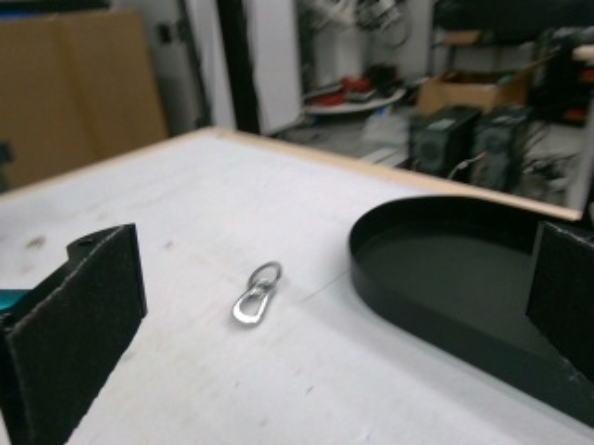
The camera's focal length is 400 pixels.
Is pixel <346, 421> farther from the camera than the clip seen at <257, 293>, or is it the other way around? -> the clip seen at <257, 293>
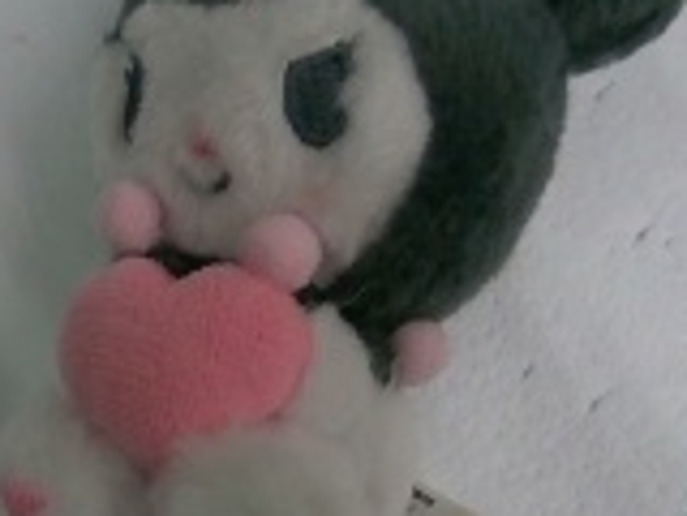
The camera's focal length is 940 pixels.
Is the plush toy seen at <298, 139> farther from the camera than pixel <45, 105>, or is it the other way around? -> pixel <45, 105>
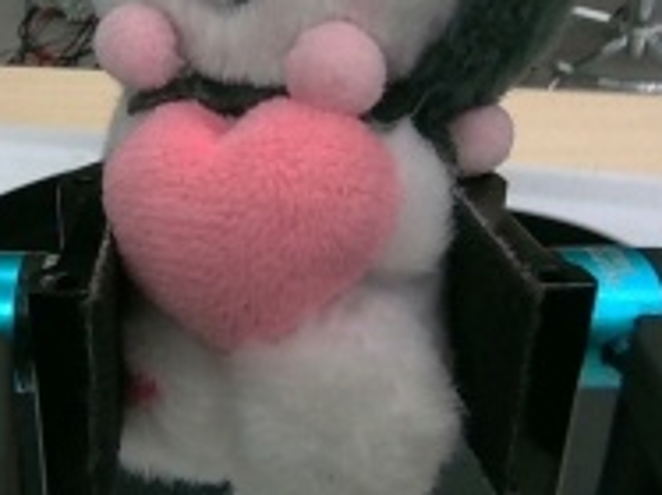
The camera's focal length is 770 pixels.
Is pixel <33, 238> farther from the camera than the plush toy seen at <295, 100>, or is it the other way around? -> pixel <33, 238>
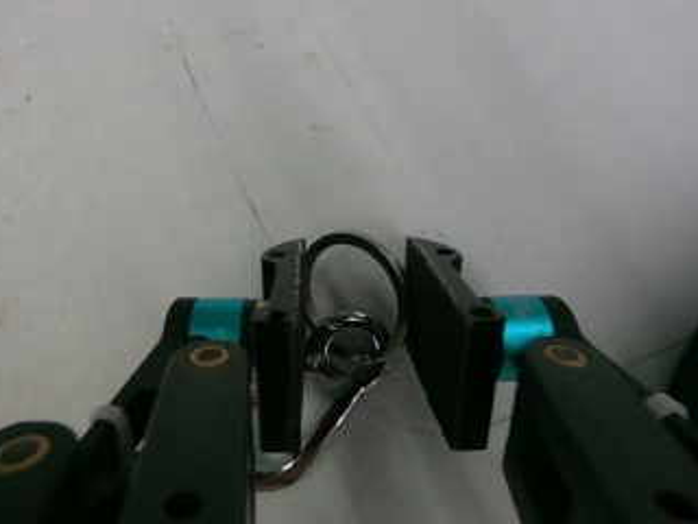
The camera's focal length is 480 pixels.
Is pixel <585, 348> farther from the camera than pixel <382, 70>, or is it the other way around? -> pixel <382, 70>
